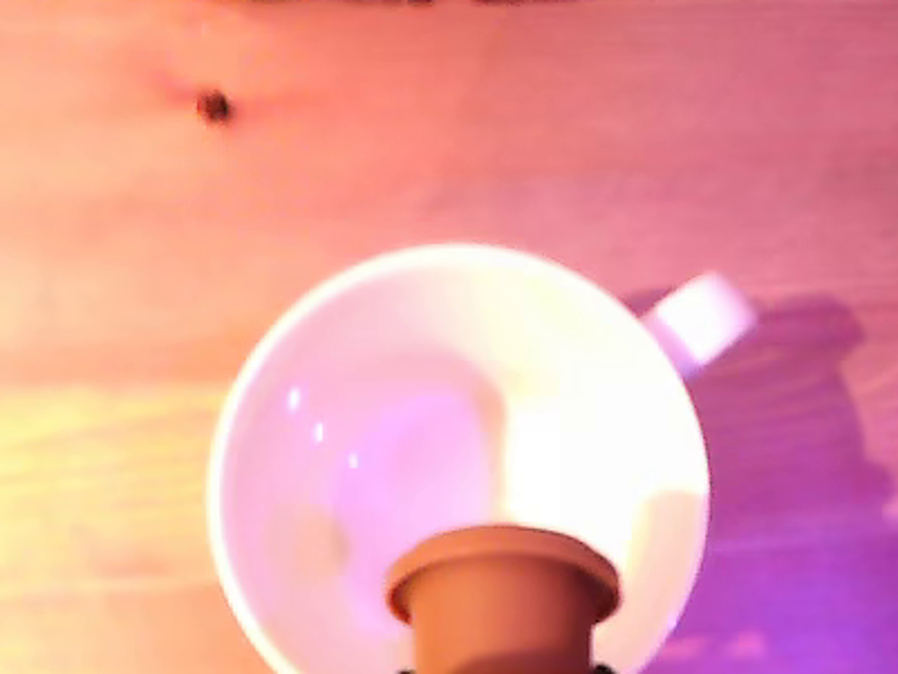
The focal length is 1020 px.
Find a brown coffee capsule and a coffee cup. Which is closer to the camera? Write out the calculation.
Brown coffee capsule: pixel (500, 670), depth ≈ 11.4 cm
Coffee cup: pixel (408, 469), depth ≈ 23.9 cm
Compare the depths: 11.4 < 23.9
Answer: brown coffee capsule
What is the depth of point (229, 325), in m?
0.250
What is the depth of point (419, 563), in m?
0.121
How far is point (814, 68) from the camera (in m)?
0.263
